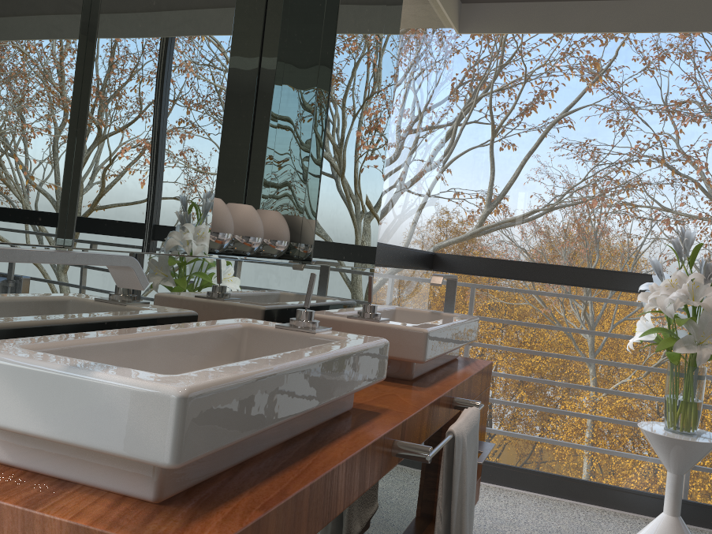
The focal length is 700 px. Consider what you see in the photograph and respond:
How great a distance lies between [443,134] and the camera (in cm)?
535

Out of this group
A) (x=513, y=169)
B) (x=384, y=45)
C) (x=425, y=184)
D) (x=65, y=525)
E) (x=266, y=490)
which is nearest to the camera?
(x=65, y=525)

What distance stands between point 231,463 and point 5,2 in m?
0.70

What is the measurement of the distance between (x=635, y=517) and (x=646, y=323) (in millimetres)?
971

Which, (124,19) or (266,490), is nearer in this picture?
(266,490)

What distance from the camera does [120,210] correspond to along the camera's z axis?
120 centimetres

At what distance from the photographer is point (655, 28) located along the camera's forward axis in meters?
3.14

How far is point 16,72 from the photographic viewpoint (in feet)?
3.25

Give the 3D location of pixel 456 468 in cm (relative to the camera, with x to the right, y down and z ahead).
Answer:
(21, 43, 149)

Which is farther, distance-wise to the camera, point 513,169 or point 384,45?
point 513,169

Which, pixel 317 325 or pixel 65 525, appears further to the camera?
pixel 317 325

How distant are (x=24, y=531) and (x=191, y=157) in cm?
79

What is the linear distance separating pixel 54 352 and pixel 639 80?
206 inches

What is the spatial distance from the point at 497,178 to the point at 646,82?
1317 millimetres

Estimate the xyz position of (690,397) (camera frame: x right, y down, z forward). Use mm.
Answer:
(1261, 493, 2635)

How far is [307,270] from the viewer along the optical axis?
2.02 m

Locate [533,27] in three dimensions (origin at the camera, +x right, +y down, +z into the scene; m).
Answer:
(0.85, -1.15, 3.33)

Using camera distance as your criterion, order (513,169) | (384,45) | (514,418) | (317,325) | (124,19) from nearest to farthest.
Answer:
(124,19) < (317,325) < (384,45) < (513,169) < (514,418)

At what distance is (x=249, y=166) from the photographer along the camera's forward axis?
6.80 ft

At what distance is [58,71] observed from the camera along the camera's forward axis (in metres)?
1.06

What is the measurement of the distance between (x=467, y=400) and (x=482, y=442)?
550mm

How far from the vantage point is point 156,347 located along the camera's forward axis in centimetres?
118

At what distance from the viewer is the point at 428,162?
45.4ft
